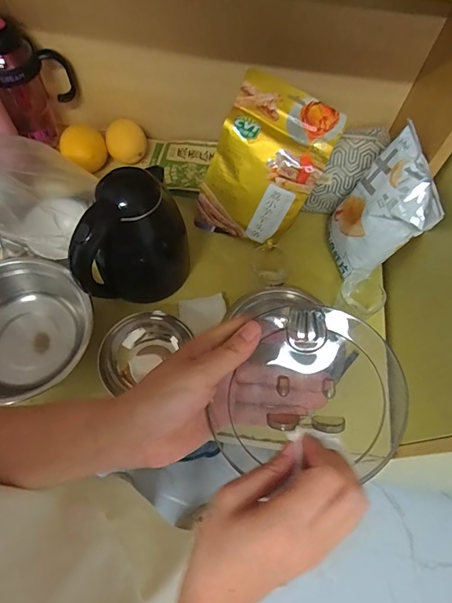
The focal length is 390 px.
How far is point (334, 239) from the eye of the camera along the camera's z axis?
2.257ft

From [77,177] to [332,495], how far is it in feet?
1.946

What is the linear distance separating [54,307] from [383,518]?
4.162 feet

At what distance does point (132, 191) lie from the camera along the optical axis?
1.775 feet

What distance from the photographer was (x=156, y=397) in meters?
0.259

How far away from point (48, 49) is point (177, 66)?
0.233m

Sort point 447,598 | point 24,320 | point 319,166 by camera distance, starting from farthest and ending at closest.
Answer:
1. point 447,598
2. point 24,320
3. point 319,166

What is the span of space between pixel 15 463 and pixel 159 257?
0.421 metres

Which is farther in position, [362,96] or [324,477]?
[362,96]

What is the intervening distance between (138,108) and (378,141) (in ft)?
1.604

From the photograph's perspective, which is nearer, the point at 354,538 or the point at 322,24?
the point at 322,24

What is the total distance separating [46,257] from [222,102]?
459 millimetres

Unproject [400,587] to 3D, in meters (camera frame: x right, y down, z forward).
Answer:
(0.555, 0.906, 1.232)

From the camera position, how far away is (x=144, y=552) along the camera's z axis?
1.365 feet

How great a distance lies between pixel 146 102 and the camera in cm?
80.6

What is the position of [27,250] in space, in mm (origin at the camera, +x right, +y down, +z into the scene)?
(-345, -89, 674)

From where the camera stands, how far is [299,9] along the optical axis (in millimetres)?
594

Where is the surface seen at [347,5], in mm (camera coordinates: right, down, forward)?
(182, -443, 580)

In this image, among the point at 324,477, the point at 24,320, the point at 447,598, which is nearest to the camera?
the point at 324,477

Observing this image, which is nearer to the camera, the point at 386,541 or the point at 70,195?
the point at 70,195

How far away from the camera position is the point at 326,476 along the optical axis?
238 millimetres

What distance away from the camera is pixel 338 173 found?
27.36 inches

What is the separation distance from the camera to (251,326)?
0.932ft
